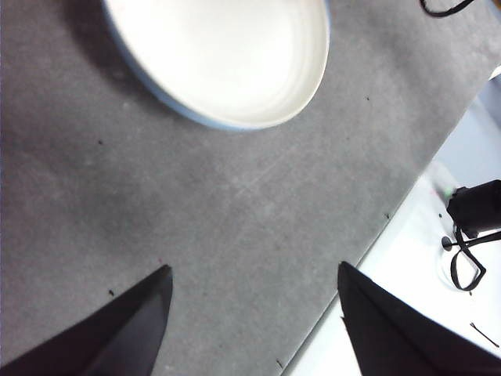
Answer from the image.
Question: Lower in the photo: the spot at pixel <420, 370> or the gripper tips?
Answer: the spot at pixel <420, 370>

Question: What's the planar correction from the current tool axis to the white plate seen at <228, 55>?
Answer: left 29 millimetres / up 71 millimetres

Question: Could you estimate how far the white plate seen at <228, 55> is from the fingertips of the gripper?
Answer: 283 millimetres

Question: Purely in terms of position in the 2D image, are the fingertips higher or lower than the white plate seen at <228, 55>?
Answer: lower

